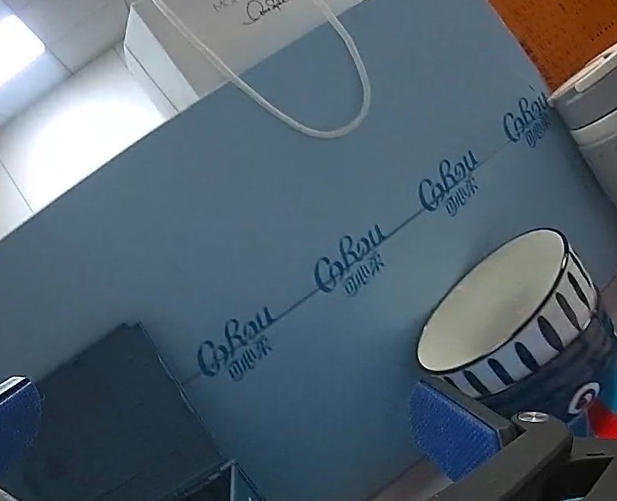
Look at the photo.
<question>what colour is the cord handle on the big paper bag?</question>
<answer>white</answer>
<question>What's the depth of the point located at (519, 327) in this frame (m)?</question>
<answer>About 0.254 metres</answer>
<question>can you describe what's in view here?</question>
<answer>a big blue paper bag with repeated lettering and a white cord handle fills most of the view, with a dark box in front of it on the left and patterned bowls on the right. there's a white bag behind it, a grey and white lidded container at the right edge, and a ceiling light at the top left. parts of a gripper with blue pads show along the bottom.</answer>
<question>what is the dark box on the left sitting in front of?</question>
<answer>the big paper bag</answer>
